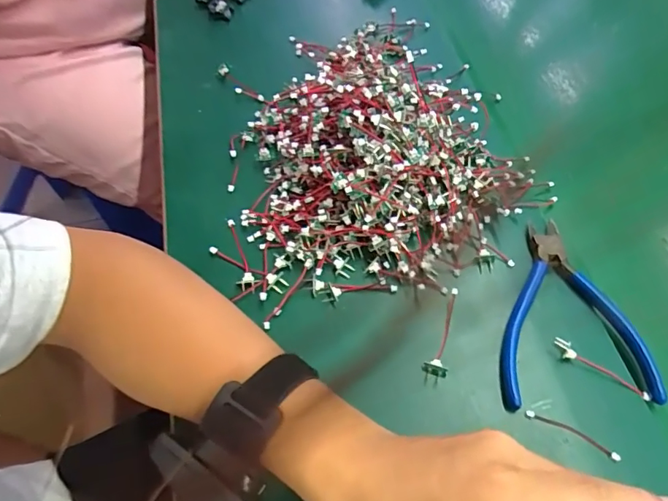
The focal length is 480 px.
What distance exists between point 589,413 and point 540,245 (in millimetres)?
119

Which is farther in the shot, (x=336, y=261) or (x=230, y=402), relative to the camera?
(x=336, y=261)

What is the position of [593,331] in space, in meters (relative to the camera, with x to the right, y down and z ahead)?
(0.184, 0.057, 0.326)

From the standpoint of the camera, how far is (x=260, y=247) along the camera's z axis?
1.227 ft

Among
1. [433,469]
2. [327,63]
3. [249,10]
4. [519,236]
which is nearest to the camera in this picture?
[433,469]

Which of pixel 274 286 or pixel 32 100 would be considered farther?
pixel 32 100

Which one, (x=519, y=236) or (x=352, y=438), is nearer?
(x=352, y=438)

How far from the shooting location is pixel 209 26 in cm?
52.3

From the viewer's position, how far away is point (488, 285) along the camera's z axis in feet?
1.146

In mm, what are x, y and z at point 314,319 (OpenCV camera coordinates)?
(-13, 49, 342)

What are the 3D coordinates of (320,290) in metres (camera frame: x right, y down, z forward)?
(-0.009, 0.029, 0.348)

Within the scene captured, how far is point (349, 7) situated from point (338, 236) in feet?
1.113

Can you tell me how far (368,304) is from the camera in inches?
13.57

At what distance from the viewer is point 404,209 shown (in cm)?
35.6

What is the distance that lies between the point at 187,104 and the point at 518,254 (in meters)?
0.327

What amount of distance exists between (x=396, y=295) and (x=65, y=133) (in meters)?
0.518

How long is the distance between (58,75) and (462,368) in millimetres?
594

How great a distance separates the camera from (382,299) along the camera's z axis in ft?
1.133

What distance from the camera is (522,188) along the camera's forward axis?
0.384 m

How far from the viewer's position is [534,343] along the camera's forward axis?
12.66 inches

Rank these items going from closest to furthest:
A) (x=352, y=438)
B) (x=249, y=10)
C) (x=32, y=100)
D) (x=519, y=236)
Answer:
1. (x=352, y=438)
2. (x=519, y=236)
3. (x=249, y=10)
4. (x=32, y=100)

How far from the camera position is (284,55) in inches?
20.88

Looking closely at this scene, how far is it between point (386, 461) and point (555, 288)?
0.643 ft
